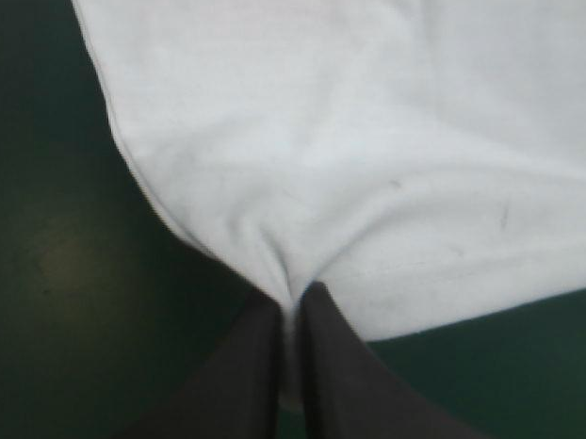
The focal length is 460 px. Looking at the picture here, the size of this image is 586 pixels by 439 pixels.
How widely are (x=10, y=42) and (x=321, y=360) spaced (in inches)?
6.58

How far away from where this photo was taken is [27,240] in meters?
0.185

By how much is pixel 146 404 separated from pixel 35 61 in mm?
145

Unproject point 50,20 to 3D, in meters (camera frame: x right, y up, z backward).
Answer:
(-0.091, 0.075, -0.171)

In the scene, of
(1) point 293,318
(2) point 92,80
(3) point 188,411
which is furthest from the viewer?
(2) point 92,80

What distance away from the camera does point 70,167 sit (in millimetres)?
182

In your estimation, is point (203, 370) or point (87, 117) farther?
point (87, 117)

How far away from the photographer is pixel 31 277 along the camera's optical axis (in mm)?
188

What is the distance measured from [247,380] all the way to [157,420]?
0.016 meters

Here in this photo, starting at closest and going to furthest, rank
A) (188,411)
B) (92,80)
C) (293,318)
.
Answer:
1. (188,411)
2. (293,318)
3. (92,80)

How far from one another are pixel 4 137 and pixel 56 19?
4.9cm

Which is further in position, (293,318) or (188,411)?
(293,318)

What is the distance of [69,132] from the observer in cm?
17.9

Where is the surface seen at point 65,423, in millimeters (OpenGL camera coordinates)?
(-94, -84, -199)

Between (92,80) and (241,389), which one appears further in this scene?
(92,80)

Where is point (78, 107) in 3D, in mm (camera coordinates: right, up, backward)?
(-83, 43, -178)

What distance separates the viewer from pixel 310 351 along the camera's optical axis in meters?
0.089

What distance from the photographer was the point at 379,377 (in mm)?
77

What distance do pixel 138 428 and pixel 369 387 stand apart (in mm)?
34

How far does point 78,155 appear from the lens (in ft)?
0.594

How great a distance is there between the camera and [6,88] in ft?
0.569

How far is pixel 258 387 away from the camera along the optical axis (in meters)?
0.075

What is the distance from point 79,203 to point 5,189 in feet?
0.091
